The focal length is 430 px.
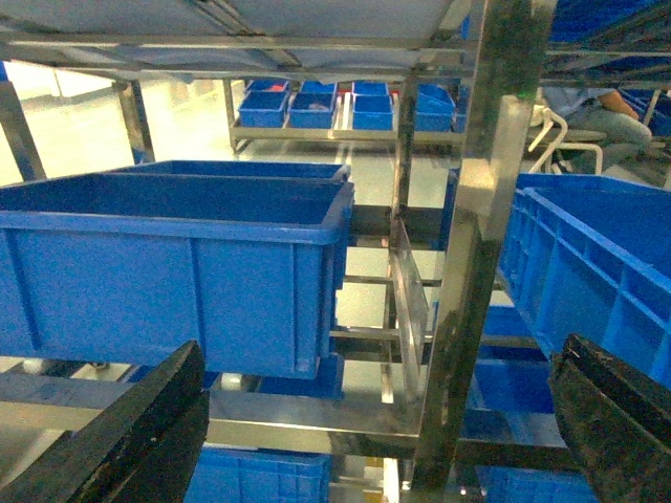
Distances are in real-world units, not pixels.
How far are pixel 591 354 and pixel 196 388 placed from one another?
0.281 feet

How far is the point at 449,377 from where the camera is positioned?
35.1 centimetres

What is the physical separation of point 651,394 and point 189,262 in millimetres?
396

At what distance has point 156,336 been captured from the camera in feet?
1.506

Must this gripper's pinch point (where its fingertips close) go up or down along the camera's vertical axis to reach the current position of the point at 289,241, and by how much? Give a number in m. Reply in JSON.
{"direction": "up", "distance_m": 0.041}

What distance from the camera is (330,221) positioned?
1.398ft

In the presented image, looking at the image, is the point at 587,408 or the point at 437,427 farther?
the point at 437,427

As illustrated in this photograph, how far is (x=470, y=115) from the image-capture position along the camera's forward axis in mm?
252

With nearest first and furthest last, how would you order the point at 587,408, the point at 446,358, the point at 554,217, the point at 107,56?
the point at 587,408 < the point at 446,358 < the point at 554,217 < the point at 107,56

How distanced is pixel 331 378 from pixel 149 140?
73.7 cm

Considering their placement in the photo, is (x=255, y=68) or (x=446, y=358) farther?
(x=255, y=68)

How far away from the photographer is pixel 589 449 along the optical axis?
87 millimetres

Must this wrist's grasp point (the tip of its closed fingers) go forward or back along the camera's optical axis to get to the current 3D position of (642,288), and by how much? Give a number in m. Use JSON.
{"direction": "forward", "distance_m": 0.233}

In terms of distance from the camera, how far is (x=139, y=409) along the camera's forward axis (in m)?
0.076

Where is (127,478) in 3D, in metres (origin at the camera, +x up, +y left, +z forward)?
(-0.038, 0.037, 0.074)

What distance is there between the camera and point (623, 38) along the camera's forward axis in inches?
20.23

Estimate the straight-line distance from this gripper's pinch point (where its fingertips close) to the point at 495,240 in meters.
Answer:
0.219

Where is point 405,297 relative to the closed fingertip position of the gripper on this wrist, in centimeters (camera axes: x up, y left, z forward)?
(-3.7, -9.5, 60.5)

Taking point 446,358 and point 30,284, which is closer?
point 446,358

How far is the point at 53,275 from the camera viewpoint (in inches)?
17.49

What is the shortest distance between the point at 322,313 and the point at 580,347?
37.0cm

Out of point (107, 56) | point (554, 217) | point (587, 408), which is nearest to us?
point (587, 408)

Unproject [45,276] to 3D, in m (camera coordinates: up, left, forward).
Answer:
(-0.016, 0.312, 0.445)

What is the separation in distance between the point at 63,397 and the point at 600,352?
509mm

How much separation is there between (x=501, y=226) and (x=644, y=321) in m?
0.151

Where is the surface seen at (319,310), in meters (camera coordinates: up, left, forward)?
(-0.051, 0.024, 0.439)

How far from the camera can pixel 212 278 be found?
0.426 metres
